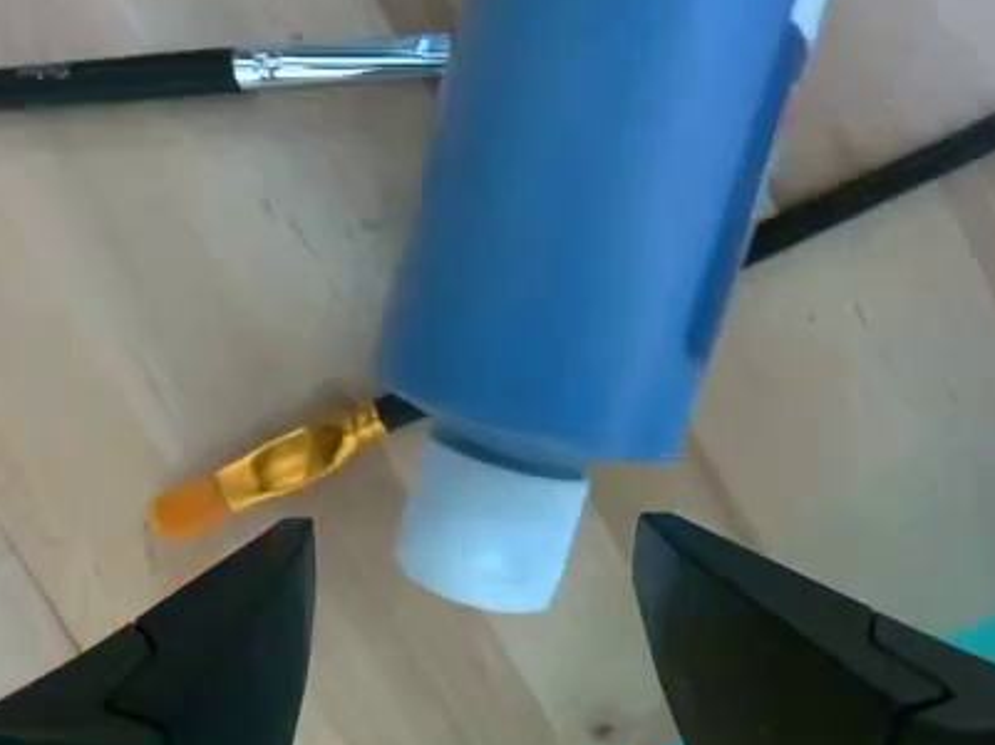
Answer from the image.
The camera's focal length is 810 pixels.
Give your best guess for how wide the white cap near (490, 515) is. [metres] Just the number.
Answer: 0.026
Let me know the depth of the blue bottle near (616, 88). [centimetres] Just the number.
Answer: 10.2
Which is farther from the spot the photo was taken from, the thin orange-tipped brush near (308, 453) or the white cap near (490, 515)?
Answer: thin orange-tipped brush
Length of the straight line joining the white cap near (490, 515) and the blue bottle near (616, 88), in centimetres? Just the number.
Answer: 6.0
